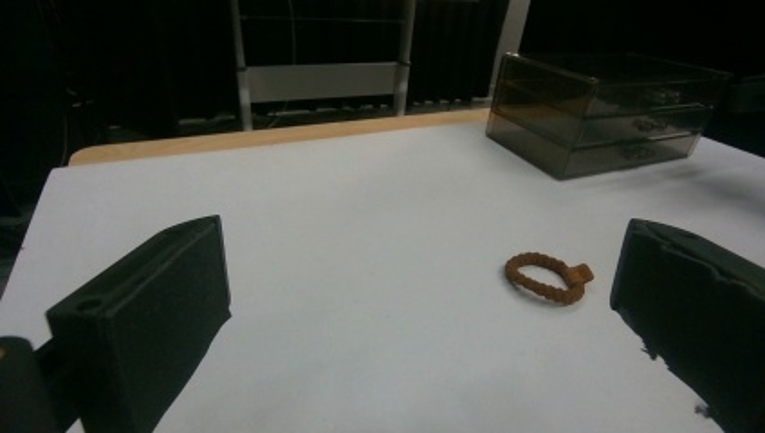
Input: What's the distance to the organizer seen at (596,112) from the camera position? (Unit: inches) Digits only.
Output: 15.1
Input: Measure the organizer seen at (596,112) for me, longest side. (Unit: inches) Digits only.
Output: 10.3
